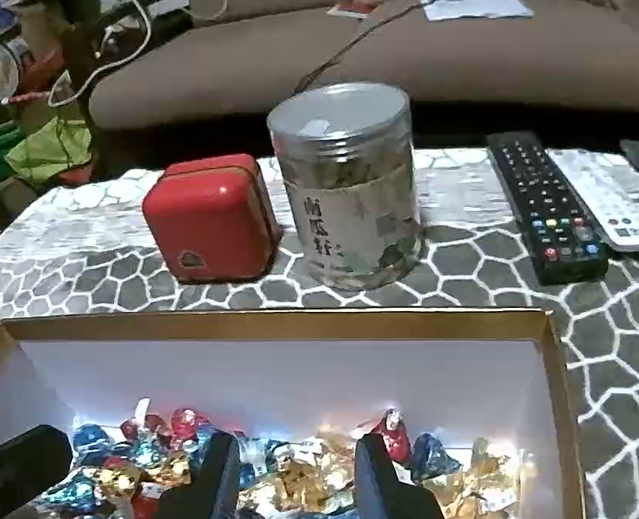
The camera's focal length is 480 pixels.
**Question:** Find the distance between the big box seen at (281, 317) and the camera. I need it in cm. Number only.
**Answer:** 17.5

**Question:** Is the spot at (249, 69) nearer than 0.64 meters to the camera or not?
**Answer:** Nope

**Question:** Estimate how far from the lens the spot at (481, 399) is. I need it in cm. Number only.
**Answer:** 18.2

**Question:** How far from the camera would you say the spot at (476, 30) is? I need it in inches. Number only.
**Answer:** 30.7

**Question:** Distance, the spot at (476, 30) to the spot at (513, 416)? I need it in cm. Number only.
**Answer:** 79.6

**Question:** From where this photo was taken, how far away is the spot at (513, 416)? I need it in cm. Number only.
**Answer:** 18.4

